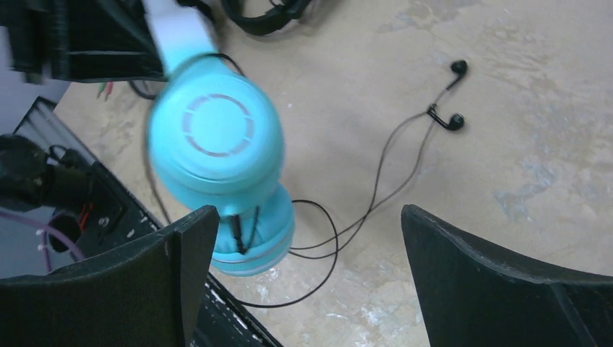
Measuring in pixels up from the bottom edge of the photo, is the teal cat-ear headphones seen at x=215, y=144 at a lesser height than the black headphones seen at x=260, y=25?

yes

Using the usual image convention with the origin at the top-left corner, which has a smaller row index: the black headphones seen at x=260, y=25 or the teal cat-ear headphones seen at x=215, y=144?

the black headphones

If I tell someone to run a cable straight from the camera to one object, which needs more cable, the teal cat-ear headphones seen at x=215, y=144 or the black headphones seen at x=260, y=25?

the black headphones

If the two objects were actually the same size, which would look smaller in the image, the black headphones seen at x=260, y=25 or the teal cat-ear headphones seen at x=215, y=144?

the black headphones

